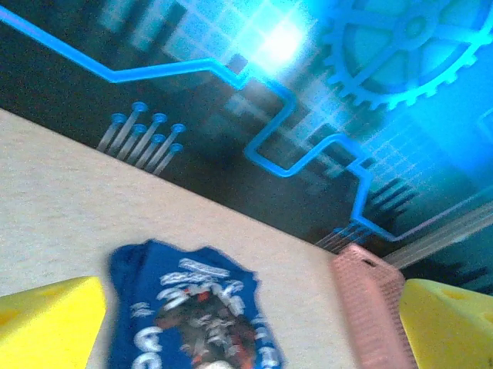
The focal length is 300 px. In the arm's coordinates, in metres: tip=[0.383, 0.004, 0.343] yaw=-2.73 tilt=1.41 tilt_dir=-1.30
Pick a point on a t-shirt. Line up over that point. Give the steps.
T-shirt: at (193, 311)
Spot straight below the gripper: below the picture
Gap right in the picture ≈ 0.146 m
Gap up in the picture ≈ 0.159 m
Picture right, in the arm's axes = (cos(yaw), sin(yaw)) = (cos(-2.73), sin(-2.73)) = (-0.916, -0.400)
Picture up, in the arm's axes = (-sin(yaw), cos(yaw)) = (0.400, -0.916)
Move = gap right × picture right + gap up × picture up = 0.146 × (-0.916, -0.400) + 0.159 × (0.400, -0.916) = (-0.070, -0.204) m
Goal = tip + move = (0.383, 0.004) + (-0.070, -0.204) = (0.313, -0.200) m
Distance to move = √((-0.070)² + (-0.204)²) = 0.216 m
Already lined up (within 0.02 m)? 0.216 ≥ 0.02, so no
